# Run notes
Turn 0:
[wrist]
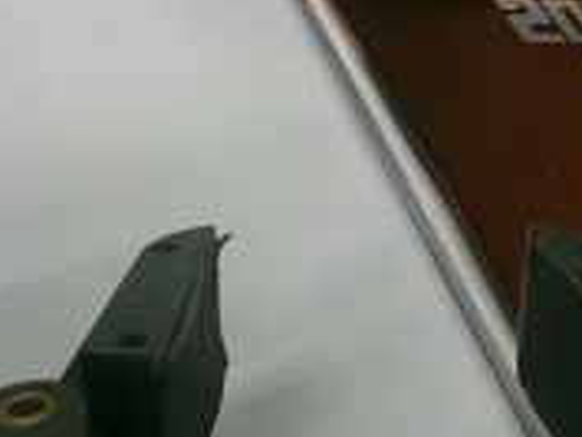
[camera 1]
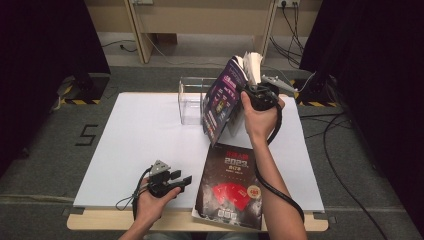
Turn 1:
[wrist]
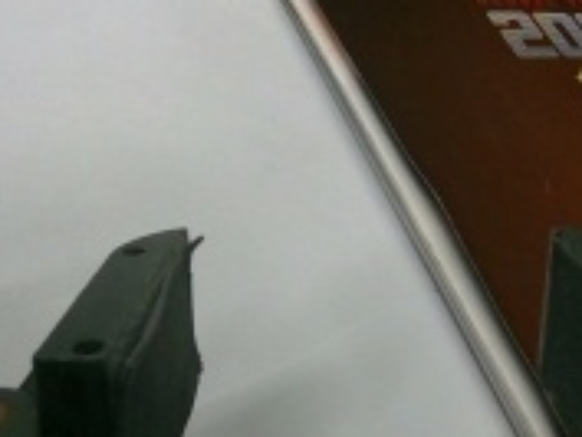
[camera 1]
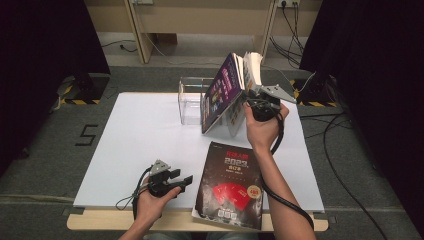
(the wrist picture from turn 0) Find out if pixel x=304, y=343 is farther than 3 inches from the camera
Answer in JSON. {"estimate": true}
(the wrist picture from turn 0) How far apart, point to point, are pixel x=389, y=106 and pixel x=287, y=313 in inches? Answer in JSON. {"estimate_in": 3}
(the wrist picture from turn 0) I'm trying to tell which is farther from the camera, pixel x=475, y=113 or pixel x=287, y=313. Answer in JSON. {"estimate": "pixel x=475, y=113"}
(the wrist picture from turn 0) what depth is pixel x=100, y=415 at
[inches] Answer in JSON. {"estimate_in": 3}
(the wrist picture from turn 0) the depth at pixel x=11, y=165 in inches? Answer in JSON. {"estimate_in": 6}
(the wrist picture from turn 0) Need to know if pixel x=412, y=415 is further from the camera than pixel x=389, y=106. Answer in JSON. {"estimate": false}
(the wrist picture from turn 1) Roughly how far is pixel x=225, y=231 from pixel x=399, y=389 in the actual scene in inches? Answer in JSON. {"estimate_in": 2}
